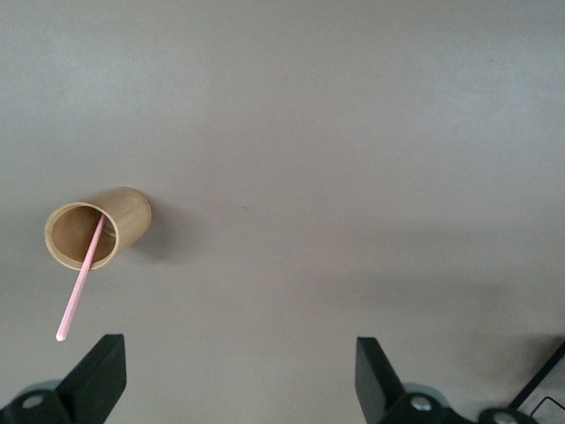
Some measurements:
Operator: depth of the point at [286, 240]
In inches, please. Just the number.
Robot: 22.1
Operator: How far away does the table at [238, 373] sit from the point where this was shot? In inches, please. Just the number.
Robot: 23.7
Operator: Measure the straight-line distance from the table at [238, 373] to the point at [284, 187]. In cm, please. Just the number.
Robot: 29.6
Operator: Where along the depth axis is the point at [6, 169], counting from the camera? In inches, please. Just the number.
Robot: 20.8
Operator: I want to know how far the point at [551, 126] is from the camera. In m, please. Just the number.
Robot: 0.542
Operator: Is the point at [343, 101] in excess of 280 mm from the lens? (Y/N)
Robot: Y.
